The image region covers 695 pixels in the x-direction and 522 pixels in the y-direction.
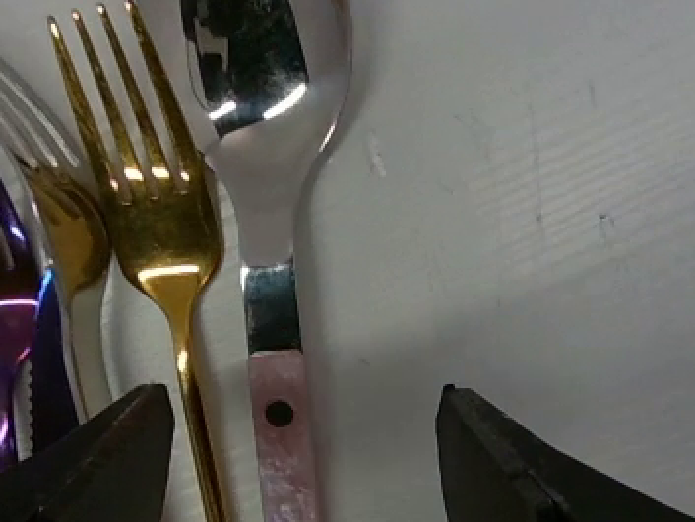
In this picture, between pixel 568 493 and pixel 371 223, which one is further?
pixel 371 223

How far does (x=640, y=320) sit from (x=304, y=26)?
0.087 metres

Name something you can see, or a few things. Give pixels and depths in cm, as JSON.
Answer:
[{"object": "gold fork", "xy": [156, 221], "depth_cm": 16.0}]

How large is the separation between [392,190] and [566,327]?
0.045 m

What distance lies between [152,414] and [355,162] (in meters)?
0.065

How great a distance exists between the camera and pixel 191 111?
149 mm

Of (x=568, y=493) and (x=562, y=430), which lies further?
(x=562, y=430)

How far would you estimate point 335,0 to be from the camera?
143 mm

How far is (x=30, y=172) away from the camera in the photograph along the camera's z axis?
0.507 feet

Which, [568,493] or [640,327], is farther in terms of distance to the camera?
[640,327]

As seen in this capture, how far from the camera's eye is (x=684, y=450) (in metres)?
0.158

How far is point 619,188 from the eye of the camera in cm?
15.6

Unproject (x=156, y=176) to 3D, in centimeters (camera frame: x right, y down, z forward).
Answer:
(-3.9, -1.7, 15.9)

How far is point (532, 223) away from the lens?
0.518ft

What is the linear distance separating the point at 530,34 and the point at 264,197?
61 mm

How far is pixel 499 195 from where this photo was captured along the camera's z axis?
0.519 feet

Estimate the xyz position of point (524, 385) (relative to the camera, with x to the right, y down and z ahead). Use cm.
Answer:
(3.6, 2.5, 16.0)

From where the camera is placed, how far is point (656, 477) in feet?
0.520
